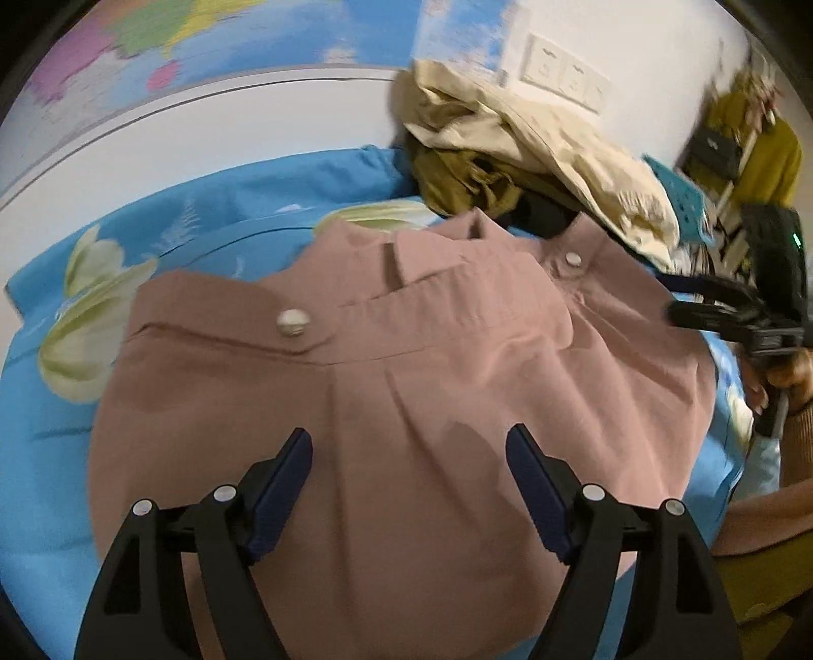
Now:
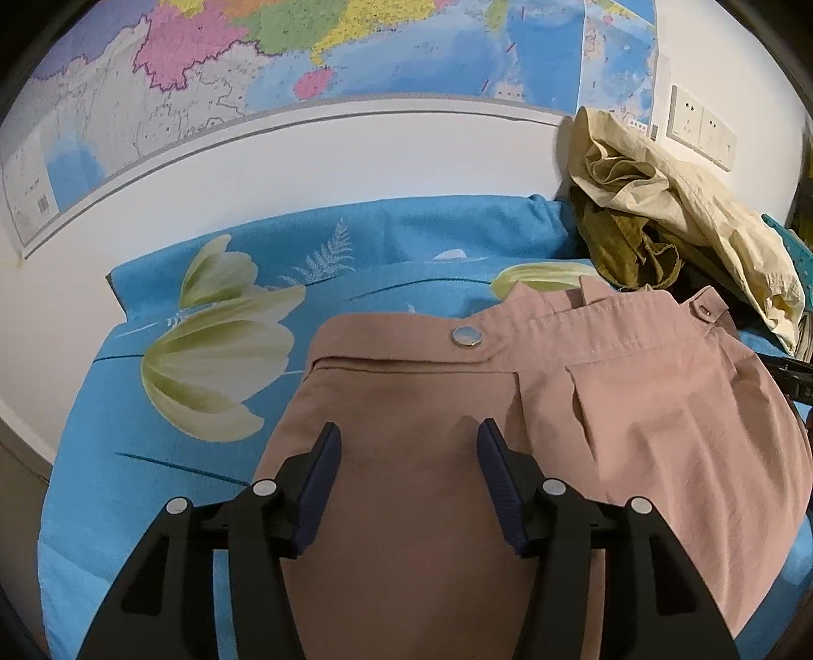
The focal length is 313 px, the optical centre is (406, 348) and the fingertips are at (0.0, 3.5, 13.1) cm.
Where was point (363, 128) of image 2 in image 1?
[204, 109]
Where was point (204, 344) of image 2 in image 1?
[84, 325]
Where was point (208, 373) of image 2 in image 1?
[88, 348]
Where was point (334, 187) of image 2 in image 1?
[182, 166]
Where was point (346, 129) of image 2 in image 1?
[190, 112]
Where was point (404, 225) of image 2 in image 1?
[244, 189]
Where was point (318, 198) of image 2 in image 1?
[170, 179]
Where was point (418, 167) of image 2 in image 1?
[255, 136]
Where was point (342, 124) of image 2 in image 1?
[186, 109]
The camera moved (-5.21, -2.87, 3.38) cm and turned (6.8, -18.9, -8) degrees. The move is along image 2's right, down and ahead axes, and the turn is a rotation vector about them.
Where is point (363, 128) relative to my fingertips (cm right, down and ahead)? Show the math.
In image 1: (204, 109)
Lens distortion: too large to triangulate
Estimated depth ≈ 23.6 cm
Right of the camera ≈ -4.1 cm
Down from the camera ≈ -20.4 cm
Offset = (right, down, depth) - fingertips = (-4.1, -20.4, 23.6) - (0.0, 3.5, 13.1) = (-4.1, -23.9, 10.5) cm
Between the fingers? no
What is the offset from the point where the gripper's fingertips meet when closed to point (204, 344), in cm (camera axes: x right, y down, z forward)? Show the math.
In image 1: (84, 325)
Lens distortion: too large to triangulate
Estimated depth ≈ 22.0 cm
Right of the camera ≈ -16.8 cm
Down from the camera ≈ -0.3 cm
Offset = (right, down, depth) - fingertips = (-16.8, -0.3, 22.0) - (0.0, 3.5, 13.1) = (-16.8, -3.8, 8.9) cm
Between the fingers? no
